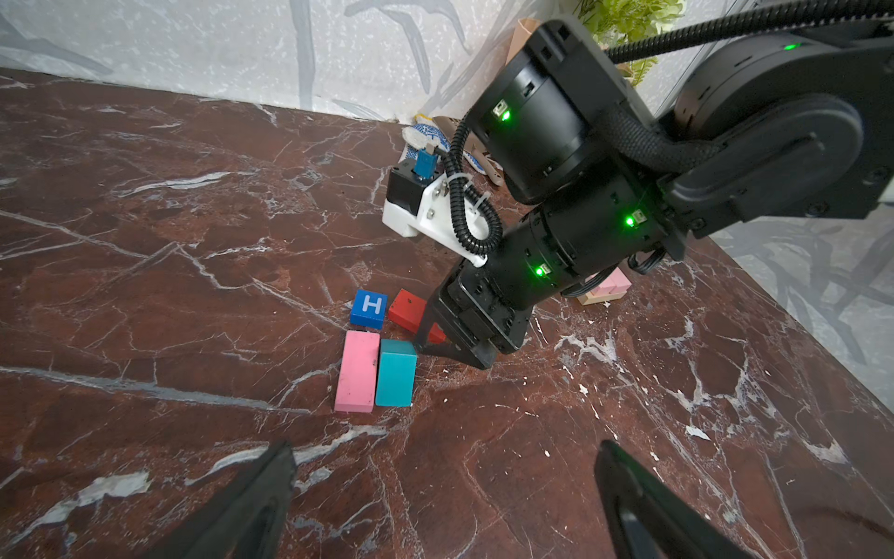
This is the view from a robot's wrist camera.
For the fingers to line up with the teal block at (396, 352), the hand should shift 3.9 centimetres to the left.
The lateral correction needed for the blue cube at (370, 303) is to the left.
The distance between the lens and the red block at (408, 307) is 30.8 centimetres.
